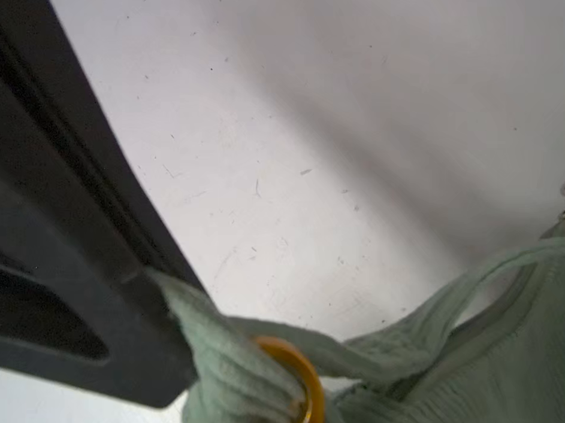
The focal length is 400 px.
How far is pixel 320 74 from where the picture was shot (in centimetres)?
30.9

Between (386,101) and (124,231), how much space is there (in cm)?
25.4

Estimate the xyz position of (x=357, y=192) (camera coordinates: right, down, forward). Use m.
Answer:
(0.049, -0.011, 0.273)

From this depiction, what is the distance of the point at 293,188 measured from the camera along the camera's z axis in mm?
283

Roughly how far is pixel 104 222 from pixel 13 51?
2.7cm

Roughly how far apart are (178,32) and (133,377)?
337mm

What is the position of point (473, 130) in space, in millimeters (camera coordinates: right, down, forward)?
(122, -48, 272)

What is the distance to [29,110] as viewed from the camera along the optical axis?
6.1 centimetres

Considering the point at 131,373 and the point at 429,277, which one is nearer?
the point at 131,373

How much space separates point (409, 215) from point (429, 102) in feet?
0.254

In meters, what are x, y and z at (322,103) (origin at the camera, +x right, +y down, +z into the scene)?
(0.028, -0.073, 0.301)

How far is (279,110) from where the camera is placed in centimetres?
30.6

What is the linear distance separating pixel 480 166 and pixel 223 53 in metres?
0.209

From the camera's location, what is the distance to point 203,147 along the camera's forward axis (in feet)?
1.012

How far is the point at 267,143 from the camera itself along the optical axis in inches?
11.75

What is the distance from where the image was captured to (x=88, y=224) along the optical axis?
0.195ft

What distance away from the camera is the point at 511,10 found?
29.6 cm

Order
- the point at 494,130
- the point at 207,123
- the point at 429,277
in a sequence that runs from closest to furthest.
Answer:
the point at 429,277 < the point at 494,130 < the point at 207,123

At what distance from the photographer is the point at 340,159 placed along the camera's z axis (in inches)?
11.16

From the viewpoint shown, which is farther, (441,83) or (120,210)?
(441,83)

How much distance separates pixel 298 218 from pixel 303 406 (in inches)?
7.80

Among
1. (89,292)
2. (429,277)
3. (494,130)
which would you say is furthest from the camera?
(494,130)
